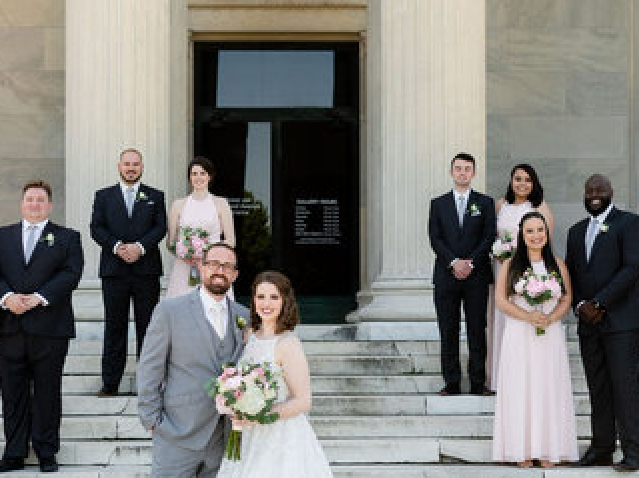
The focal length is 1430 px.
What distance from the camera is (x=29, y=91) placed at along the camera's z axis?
2273cm

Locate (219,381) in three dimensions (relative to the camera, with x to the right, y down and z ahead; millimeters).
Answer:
(-587, 833, 8366)

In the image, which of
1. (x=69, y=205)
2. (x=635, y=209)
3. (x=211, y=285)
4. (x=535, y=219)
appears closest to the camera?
(x=211, y=285)

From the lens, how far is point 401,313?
1613 cm

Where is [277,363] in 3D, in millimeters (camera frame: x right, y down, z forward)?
(-254, 747, 8606)

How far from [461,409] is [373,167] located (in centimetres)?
635

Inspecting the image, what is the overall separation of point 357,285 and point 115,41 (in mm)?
7874

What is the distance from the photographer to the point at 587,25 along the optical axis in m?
23.0

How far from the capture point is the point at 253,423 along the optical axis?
837cm

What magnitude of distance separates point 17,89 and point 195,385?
1500 cm

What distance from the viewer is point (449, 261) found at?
1397 centimetres

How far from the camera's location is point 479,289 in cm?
1409

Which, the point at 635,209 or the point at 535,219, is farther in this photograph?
the point at 635,209

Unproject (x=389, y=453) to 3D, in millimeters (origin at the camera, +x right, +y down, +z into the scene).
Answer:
(610, 1870, 12481)

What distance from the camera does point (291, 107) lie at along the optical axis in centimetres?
2338

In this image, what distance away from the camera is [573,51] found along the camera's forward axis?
22.9 m

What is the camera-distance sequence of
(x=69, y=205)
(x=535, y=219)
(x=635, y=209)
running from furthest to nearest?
(x=635, y=209) > (x=69, y=205) > (x=535, y=219)

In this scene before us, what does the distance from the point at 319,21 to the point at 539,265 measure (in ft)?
37.4

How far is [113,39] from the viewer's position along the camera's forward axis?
647 inches

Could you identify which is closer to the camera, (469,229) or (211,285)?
(211,285)

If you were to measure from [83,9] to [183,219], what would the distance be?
3.44 meters

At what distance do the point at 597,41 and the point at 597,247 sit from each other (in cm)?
1138
